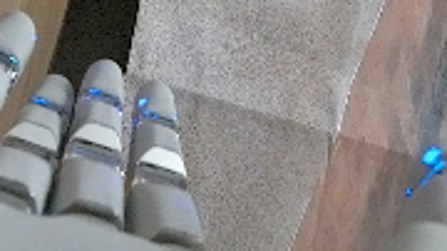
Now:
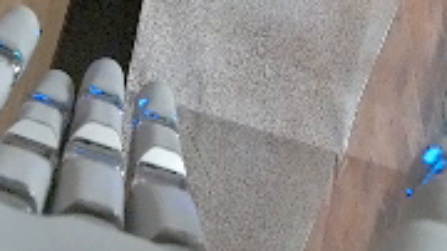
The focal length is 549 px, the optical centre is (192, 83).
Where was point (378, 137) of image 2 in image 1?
[371, 118]
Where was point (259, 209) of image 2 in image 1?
[256, 189]
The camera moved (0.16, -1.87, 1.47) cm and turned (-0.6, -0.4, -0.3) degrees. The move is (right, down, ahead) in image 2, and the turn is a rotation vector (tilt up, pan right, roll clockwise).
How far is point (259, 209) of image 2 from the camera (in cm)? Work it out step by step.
Match in image 1: (256, 189)
Lens distortion: small, but non-square pixels can throw off triangulation
Estimated depth ≈ 46.7 cm
